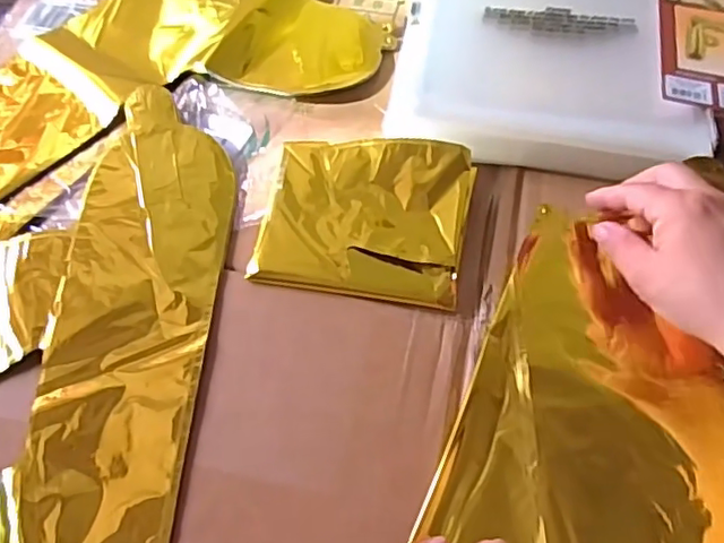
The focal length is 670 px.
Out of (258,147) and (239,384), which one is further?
(258,147)

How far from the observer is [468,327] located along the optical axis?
17.11 inches

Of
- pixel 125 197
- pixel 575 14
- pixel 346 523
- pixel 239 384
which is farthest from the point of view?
pixel 575 14

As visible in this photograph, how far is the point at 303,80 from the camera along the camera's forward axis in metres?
0.55

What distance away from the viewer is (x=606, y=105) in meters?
0.49

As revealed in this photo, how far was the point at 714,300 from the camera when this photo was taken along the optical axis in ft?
1.20

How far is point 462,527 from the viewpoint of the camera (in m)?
0.37

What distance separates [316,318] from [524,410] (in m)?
0.14

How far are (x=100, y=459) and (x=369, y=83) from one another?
1.175 ft

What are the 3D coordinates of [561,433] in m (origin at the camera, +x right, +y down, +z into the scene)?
(0.116, 0.095, 0.396)

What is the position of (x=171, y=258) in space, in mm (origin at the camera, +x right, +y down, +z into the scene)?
(-133, -9, 456)

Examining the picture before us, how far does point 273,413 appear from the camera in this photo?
39.9 cm

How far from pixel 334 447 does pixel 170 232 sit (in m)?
0.19

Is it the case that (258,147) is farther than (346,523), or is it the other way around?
(258,147)

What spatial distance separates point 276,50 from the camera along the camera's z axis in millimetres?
565

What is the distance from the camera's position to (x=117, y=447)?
390 mm

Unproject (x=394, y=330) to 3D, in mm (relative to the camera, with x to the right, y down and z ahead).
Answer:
(20, 38, 431)

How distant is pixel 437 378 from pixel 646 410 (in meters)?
0.12

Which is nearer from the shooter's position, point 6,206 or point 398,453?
point 398,453

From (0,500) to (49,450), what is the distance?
0.04 metres

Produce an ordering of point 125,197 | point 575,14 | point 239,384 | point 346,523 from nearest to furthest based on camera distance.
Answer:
1. point 346,523
2. point 239,384
3. point 125,197
4. point 575,14

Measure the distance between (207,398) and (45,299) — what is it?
0.14 m

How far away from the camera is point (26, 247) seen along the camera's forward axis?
463 millimetres
